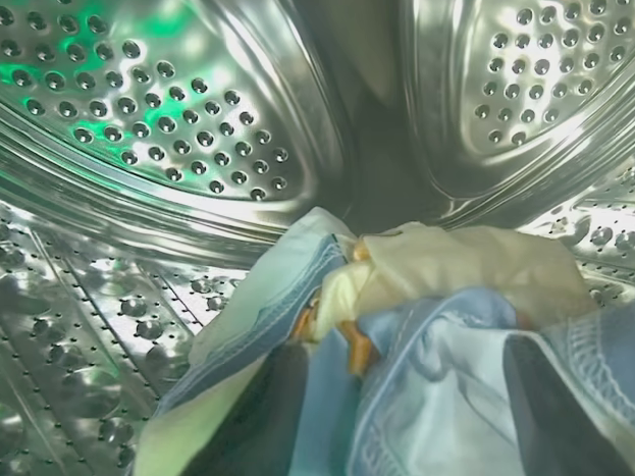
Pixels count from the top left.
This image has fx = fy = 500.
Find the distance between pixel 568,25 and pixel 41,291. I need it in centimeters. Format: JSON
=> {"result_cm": 32.9}
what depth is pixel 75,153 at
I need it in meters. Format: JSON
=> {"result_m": 0.341}
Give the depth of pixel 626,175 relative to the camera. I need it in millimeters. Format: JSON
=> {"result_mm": 288}
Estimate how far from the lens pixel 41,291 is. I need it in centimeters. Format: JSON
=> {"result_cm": 29.8}
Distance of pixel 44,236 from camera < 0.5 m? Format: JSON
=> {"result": true}
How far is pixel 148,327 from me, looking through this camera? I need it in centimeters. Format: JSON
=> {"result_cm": 31.3}
